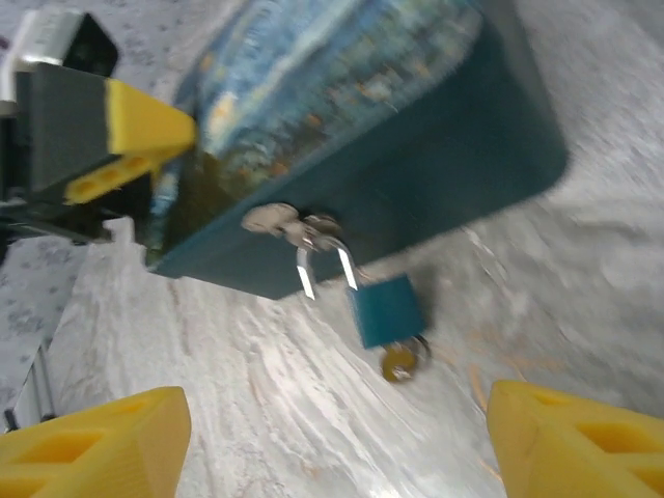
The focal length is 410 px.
(1) What is the distance between the small dark brassy blob at 400,361 and the surface at 297,101, measured point to point?
a) 5.6 centimeters
b) 10.3 centimeters
Solution: b)
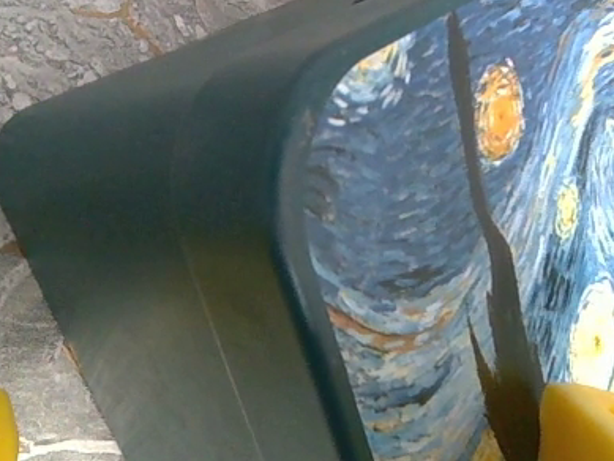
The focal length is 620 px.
(2) What is the distance between the painted box at 146,269 and the surface at 422,296, measured point to point?
a) 2.2 centimeters
b) 4.9 centimeters
c) 7.3 centimeters
d) 3.3 centimeters
Solution: d)
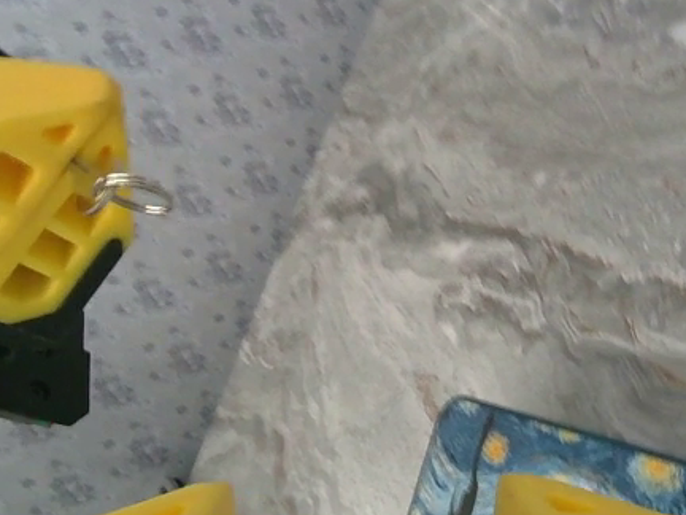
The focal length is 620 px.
(3) What is the distance between the surface at 672,267 and the surface at 396,263, measured point to point?
a) 43.9 centimeters
b) 82.9 centimeters
c) 23.2 centimeters
Solution: c)
